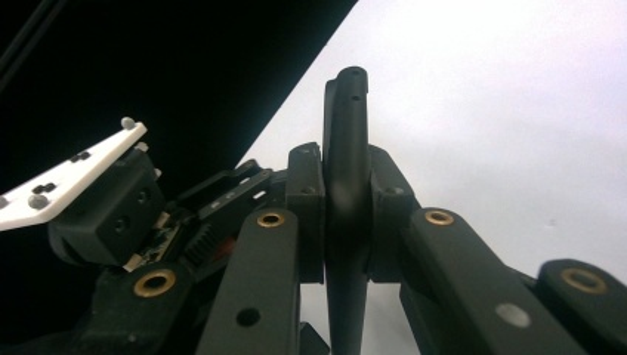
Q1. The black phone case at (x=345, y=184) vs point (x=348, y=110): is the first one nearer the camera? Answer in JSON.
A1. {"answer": true}

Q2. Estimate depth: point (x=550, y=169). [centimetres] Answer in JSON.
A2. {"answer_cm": 21.7}

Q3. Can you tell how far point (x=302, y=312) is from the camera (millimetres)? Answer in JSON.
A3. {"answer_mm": 297}

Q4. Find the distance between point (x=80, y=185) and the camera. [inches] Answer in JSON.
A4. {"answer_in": 5.2}

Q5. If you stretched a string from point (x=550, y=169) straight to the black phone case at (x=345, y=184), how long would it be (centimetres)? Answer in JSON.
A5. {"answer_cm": 20.2}

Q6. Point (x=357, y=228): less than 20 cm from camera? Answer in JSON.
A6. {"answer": true}

